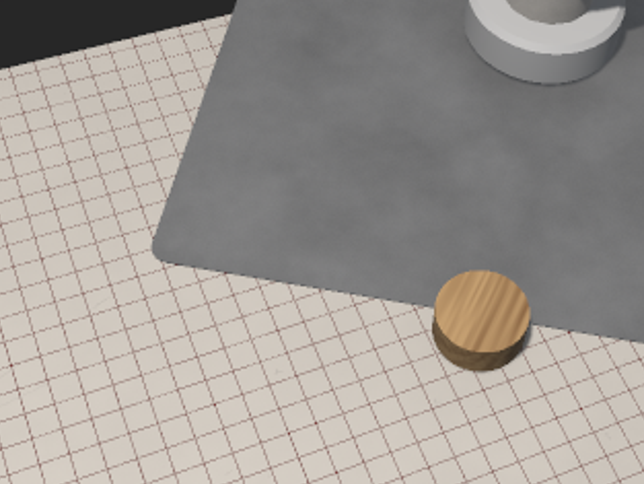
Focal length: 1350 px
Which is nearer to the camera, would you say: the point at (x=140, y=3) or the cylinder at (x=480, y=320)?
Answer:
the cylinder at (x=480, y=320)
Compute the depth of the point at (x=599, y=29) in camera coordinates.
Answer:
0.808 metres or so.
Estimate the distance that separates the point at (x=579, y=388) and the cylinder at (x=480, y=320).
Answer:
Best guess: 0.064 metres.
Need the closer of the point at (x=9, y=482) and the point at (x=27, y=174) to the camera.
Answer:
Pretty sure it's the point at (x=9, y=482).
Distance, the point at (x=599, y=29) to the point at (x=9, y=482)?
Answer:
Just about 0.417 metres.
